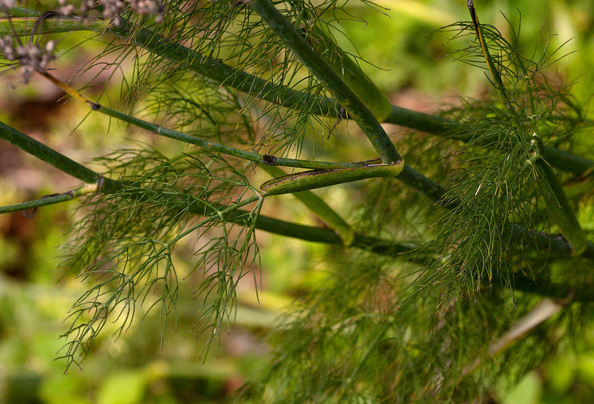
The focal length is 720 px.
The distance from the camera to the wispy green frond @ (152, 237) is 0.270 m.
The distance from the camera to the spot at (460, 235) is 0.235 m.
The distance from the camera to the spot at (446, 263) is 0.242 m.
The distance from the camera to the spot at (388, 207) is 0.346 m.
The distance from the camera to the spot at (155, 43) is 0.230 m.
